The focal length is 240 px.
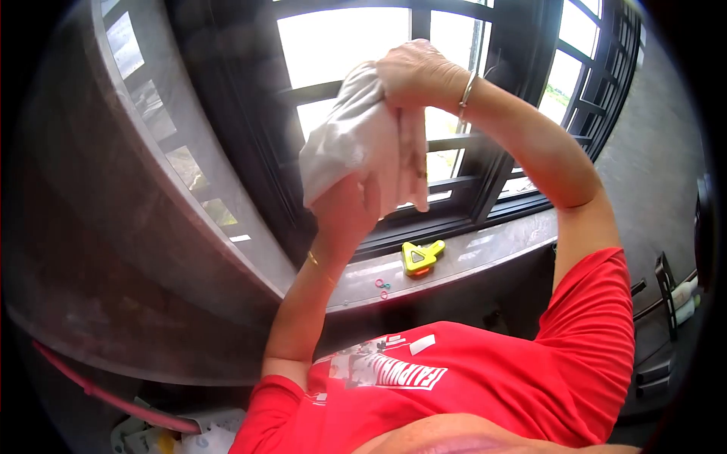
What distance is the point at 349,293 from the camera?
57.3cm

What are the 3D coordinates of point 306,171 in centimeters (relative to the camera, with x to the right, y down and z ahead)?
(-6.0, -7.7, 28.2)

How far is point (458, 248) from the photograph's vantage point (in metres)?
0.62

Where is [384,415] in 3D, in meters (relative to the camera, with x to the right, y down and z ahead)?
(0.026, 0.158, 0.156)

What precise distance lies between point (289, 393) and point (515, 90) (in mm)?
566

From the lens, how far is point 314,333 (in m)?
0.34

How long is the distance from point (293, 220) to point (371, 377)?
34.8cm

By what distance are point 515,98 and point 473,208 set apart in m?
0.47

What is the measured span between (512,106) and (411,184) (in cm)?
22.4

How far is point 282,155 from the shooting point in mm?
385

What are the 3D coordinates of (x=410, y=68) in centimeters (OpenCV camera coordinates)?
(5.9, -17.2, 19.4)

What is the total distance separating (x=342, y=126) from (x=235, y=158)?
0.17 metres

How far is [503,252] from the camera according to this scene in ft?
1.98

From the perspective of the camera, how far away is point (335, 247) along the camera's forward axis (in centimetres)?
32.1

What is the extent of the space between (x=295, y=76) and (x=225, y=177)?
0.22 meters

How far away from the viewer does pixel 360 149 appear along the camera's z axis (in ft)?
0.80

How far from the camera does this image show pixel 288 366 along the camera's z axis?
0.957 feet

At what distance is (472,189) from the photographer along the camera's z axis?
0.55 meters
